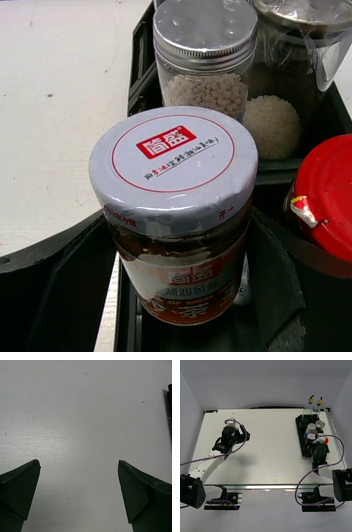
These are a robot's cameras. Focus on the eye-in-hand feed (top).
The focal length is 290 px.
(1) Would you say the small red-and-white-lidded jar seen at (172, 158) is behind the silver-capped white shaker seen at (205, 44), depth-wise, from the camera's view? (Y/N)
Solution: N
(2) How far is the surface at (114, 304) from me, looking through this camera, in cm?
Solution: 22.4 cm
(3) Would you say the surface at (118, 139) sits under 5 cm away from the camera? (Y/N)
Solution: N
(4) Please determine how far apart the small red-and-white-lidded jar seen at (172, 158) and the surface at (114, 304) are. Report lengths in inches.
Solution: 6.6 in
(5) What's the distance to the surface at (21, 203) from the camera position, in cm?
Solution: 27.9 cm
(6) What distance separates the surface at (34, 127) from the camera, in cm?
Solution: 32.8 cm
